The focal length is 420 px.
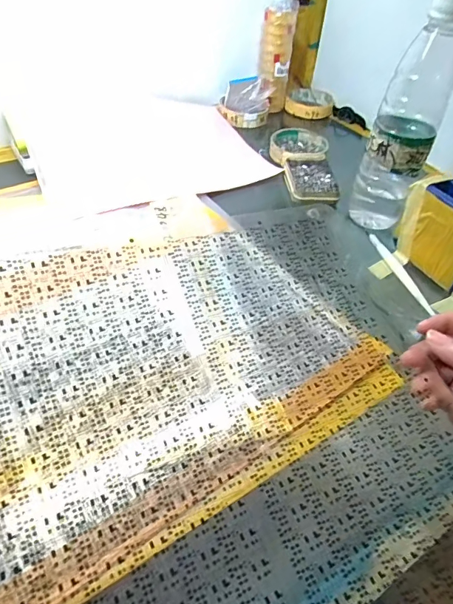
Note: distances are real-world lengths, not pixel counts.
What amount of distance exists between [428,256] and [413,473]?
0.27 meters

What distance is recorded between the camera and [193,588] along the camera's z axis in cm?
20.2

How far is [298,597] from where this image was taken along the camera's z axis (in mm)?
204

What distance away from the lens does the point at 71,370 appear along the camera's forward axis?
236 millimetres

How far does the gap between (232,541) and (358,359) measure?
141mm

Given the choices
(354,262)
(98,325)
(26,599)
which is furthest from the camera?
(354,262)

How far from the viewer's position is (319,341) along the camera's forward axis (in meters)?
0.29

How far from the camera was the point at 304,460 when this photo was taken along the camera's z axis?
9.58 inches

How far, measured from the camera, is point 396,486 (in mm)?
240

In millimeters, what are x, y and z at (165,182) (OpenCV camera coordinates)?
(-78, -152, 532)

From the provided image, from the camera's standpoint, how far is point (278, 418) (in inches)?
10.04

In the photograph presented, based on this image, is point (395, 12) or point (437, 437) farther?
point (395, 12)

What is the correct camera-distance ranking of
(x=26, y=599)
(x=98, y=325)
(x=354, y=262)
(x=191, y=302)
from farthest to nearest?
1. (x=354, y=262)
2. (x=191, y=302)
3. (x=98, y=325)
4. (x=26, y=599)

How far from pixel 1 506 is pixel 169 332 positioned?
0.12m

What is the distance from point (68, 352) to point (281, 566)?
0.529 ft

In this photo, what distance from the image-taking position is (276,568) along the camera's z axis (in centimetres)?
21.1

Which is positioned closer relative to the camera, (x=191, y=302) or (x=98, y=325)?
(x=98, y=325)

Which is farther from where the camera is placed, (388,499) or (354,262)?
(354,262)

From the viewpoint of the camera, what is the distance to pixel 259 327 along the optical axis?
283 millimetres

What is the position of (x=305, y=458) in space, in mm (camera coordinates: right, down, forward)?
(47, 93, 244)

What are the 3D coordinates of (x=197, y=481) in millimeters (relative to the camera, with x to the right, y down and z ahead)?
(-16, 99, 229)

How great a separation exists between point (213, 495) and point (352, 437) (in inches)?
3.65

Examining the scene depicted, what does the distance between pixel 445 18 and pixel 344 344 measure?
31.1 cm
